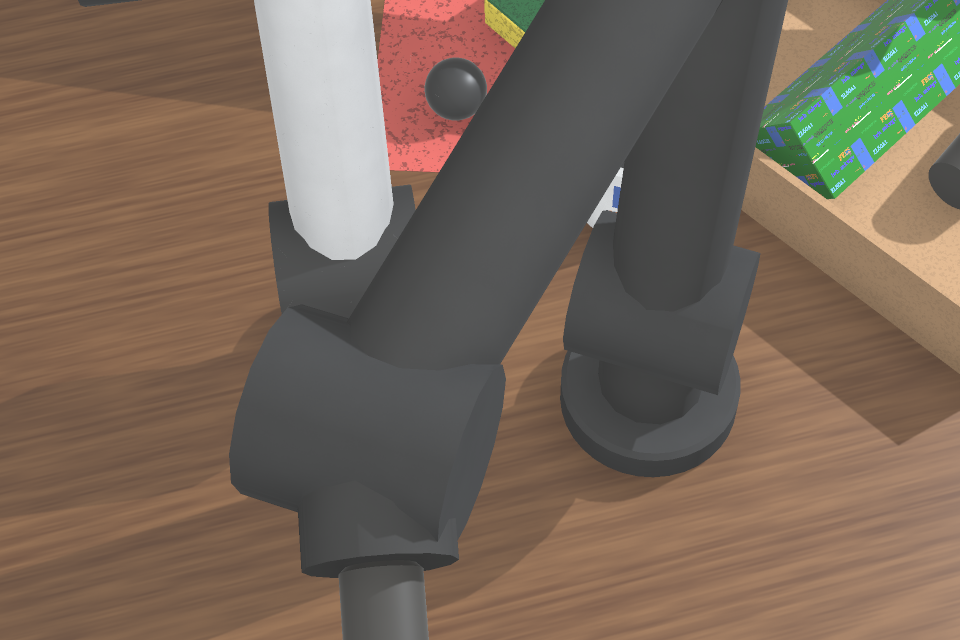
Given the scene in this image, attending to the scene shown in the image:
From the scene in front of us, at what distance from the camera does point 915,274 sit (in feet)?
4.205

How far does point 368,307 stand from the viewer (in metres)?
0.860

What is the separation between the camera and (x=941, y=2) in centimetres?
139.1

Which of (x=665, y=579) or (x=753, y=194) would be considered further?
(x=753, y=194)

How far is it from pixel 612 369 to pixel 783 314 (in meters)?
0.193

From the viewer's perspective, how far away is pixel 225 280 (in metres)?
1.378

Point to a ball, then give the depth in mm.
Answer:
(455,88), 1417 mm

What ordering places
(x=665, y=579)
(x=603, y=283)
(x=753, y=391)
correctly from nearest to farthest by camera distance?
(x=603, y=283) → (x=665, y=579) → (x=753, y=391)

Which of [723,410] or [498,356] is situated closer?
[498,356]

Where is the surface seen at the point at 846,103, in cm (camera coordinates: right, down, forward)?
(28.8, -17.0, 134.8)

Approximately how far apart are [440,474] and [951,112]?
0.796 meters

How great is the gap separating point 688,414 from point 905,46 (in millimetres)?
360

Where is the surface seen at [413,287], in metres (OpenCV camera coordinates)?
(-0.033, -0.016, 0.848)

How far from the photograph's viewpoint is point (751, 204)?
4.557ft

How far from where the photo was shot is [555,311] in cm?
135.8

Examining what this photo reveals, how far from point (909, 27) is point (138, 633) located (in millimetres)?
760

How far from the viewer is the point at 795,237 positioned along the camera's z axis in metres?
1.372

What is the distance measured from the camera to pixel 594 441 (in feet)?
4.143
